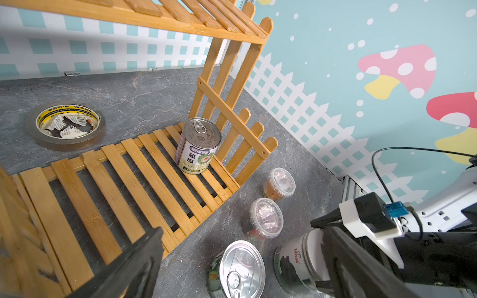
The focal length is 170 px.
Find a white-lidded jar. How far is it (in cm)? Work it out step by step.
Pixel: (262, 224)
Endpoints: (253, 238), (275, 202)
Size in the image = sqrt((275 - 253)^2 + (238 - 202)^2) = 42 px
Real size ≈ 7.8 cm
Depth = focal length * real size / size in the image = 170 * 7.8 / 42 = 31.6 cm
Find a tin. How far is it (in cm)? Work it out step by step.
Pixel: (201, 135)
Endpoints: (189, 173), (206, 119)
Size in the image = sqrt((206 - 189)^2 + (173 - 119)^2) = 57 px
Real size ≈ 11.0 cm
Depth = focal length * real size / size in the image = 170 * 11.0 / 57 = 32.8 cm
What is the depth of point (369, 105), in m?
0.565
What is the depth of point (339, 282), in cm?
7.8
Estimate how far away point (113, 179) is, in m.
0.290
